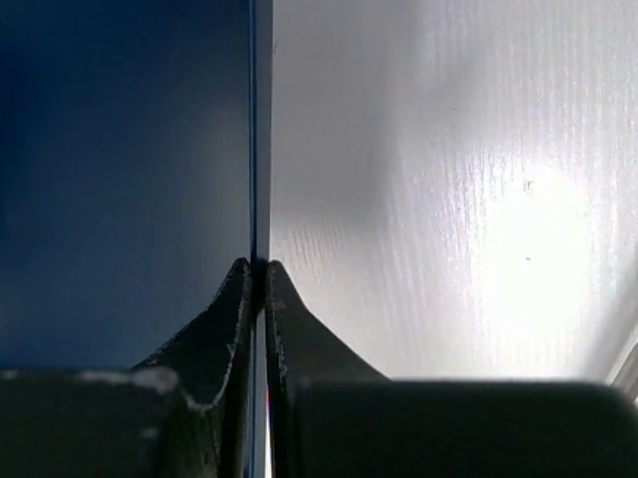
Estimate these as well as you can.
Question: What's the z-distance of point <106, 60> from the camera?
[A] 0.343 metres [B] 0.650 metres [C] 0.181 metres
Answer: C

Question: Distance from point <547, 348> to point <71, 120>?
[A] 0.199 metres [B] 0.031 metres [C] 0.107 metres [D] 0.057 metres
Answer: A

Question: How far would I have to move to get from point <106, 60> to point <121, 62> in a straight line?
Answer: 0.005 metres

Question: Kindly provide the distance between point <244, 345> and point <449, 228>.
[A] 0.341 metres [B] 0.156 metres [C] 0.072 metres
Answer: B

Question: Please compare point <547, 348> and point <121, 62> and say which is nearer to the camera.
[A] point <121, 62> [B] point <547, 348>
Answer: A

